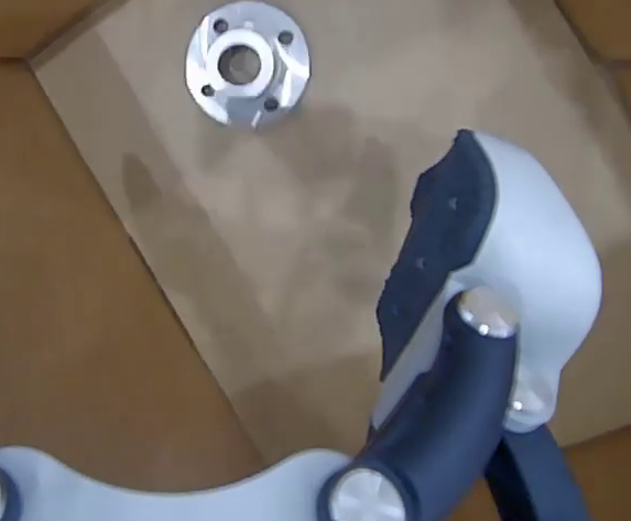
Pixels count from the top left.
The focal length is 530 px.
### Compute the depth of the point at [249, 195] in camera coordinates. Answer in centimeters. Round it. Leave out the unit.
25

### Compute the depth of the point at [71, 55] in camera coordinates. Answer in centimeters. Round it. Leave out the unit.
23

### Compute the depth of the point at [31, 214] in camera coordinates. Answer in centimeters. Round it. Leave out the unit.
20

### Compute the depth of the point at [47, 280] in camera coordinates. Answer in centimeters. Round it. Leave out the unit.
19

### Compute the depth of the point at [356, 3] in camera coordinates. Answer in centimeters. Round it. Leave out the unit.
22

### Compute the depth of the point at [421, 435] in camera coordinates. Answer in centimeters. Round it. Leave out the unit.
7

